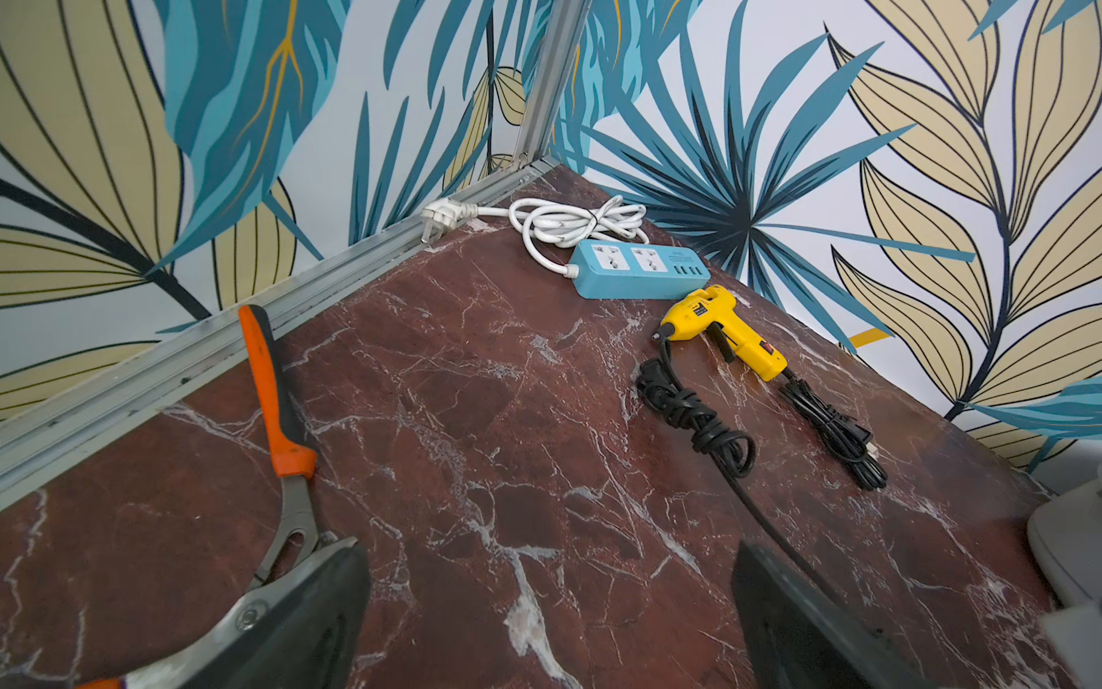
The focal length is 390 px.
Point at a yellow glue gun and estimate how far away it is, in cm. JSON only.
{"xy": [702, 312], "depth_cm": 38.9}
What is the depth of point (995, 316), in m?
0.44
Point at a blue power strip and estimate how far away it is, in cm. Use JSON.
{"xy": [621, 271], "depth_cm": 38.0}
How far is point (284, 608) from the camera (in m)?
0.07
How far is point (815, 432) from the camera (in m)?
0.38
